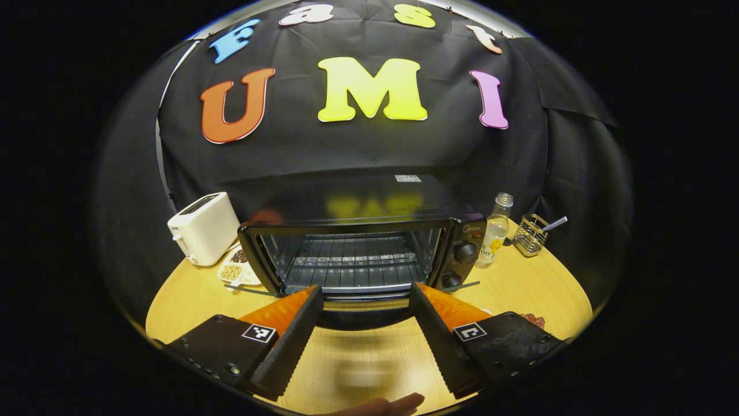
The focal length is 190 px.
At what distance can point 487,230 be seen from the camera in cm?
29.6

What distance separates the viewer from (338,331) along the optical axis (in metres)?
0.23

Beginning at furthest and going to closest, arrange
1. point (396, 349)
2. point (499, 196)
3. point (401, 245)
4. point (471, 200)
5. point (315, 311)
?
point (471, 200) > point (401, 245) > point (499, 196) > point (396, 349) > point (315, 311)

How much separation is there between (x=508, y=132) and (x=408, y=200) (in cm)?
62.5

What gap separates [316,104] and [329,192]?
1.124ft

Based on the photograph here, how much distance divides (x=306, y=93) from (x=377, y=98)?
20.7cm

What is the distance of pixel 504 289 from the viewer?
0.855 feet

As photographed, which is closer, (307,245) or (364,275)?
(364,275)

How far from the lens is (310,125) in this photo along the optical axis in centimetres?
44.3

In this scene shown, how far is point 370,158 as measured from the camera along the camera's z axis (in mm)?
496

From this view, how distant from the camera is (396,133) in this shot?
18.77 inches

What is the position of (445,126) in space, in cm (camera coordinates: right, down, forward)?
(24.0, -29.5, 47.6)

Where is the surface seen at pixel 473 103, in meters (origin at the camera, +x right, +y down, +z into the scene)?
(0.356, -0.409, 0.439)

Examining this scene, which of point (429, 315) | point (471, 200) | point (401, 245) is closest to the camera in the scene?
point (429, 315)

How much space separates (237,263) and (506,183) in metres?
0.93

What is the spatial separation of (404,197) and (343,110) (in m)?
0.37

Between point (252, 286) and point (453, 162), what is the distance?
0.67m

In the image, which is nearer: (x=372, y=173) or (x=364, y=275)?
(x=364, y=275)

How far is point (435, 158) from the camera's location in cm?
51.3

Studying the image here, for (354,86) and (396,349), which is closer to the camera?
(396,349)

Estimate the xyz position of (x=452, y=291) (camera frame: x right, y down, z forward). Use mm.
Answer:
(157, 167, 283)

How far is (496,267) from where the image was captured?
322 mm

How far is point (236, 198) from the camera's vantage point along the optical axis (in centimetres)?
49.0
